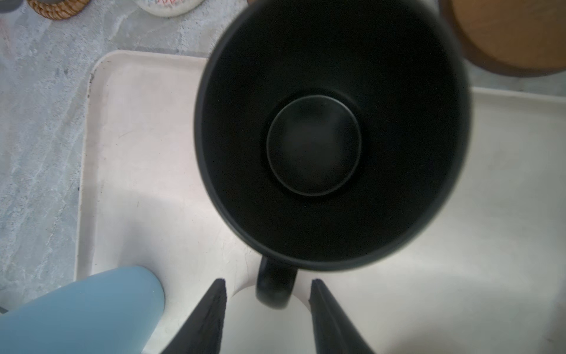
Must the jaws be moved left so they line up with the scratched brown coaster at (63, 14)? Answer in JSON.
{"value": true}
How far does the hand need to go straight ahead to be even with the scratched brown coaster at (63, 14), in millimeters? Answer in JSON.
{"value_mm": 174}
